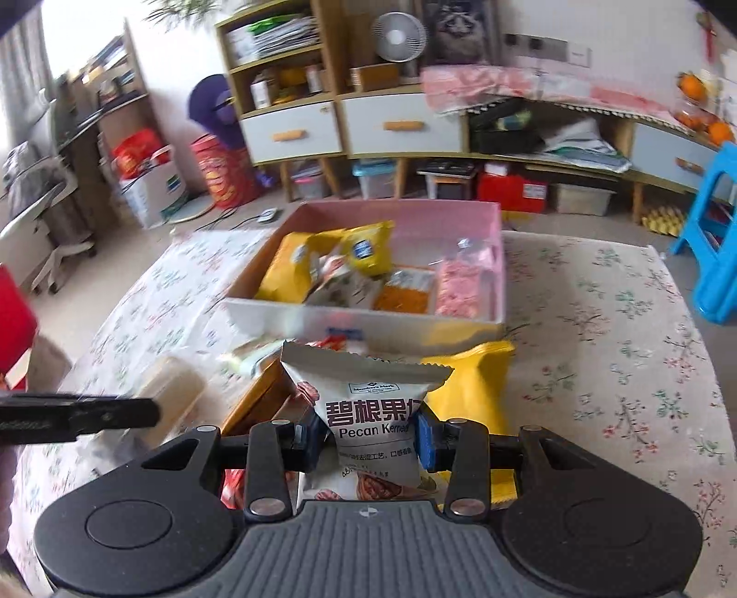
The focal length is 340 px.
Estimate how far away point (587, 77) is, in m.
0.77
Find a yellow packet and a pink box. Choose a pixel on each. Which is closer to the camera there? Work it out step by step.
Yellow packet: pixel (364, 245), depth ≈ 36.0 cm
Pink box: pixel (428, 227), depth ≈ 39.9 cm
Comparison: 36.0 < 39.9
Closer to the camera: yellow packet
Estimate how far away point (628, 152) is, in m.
0.72
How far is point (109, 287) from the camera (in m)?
1.18
